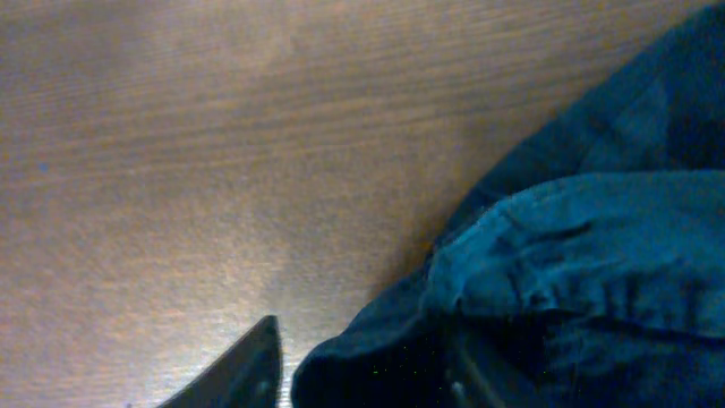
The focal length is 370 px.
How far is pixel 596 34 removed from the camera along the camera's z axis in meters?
0.170

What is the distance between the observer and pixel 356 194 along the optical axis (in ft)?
0.599

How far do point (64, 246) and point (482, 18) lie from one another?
0.829ft

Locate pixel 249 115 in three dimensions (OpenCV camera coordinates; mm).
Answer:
(-59, -47, 190)

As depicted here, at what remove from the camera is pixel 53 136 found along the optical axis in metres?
0.205

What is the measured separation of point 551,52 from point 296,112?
0.126 metres

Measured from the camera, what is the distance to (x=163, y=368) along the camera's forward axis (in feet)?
0.636

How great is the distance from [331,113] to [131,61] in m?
0.117

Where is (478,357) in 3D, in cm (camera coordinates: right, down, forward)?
(2.2, 2.9, 7.0)

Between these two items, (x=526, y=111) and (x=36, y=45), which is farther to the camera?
(x=36, y=45)

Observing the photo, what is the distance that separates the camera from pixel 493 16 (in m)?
0.176

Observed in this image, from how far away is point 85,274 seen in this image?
0.201 m

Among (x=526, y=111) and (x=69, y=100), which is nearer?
(x=526, y=111)

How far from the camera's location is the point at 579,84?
17.0 centimetres

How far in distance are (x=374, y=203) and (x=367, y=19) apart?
92mm

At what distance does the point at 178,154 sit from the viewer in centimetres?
19.5

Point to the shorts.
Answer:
(568, 249)
